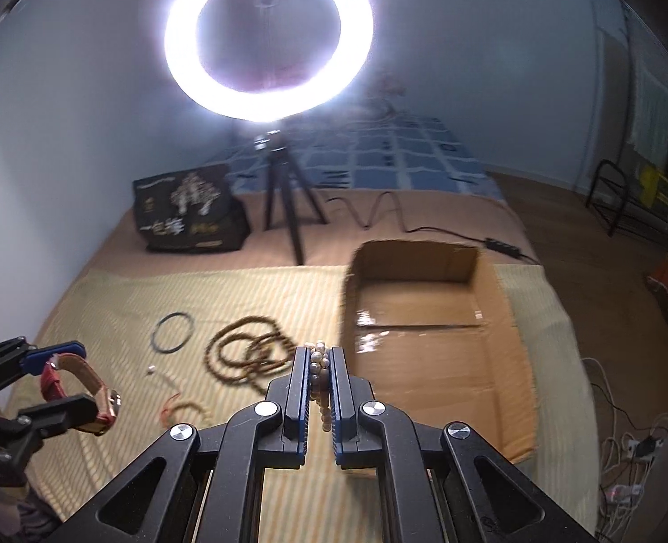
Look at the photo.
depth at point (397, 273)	363 millimeters.
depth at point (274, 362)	294 millimeters.
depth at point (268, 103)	308 millimeters.
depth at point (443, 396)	245 millimeters.
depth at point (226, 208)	419 millimeters.
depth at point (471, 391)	244 millimeters.
